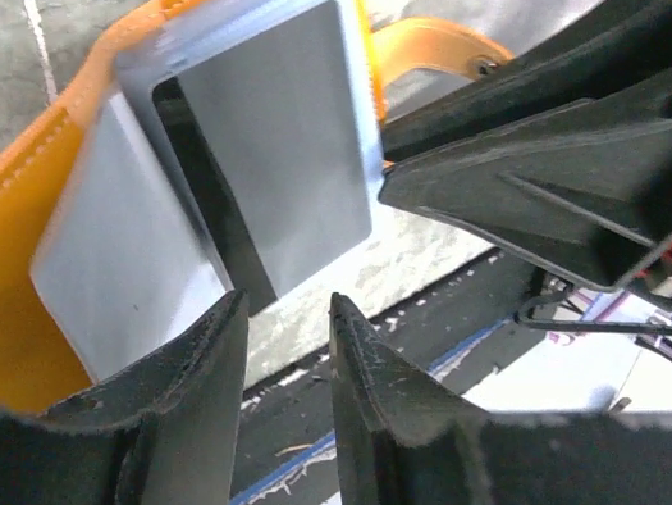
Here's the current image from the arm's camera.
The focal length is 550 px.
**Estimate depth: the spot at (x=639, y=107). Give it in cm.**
Looks like 13.8cm.

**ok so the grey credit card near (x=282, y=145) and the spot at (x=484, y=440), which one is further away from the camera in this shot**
The grey credit card near (x=282, y=145) sits farther back.

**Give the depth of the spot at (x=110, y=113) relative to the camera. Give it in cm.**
It's about 11.2cm away.

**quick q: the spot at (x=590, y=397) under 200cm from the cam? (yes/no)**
yes

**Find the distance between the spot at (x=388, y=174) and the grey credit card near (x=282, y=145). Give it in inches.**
They're about 1.5in apart.

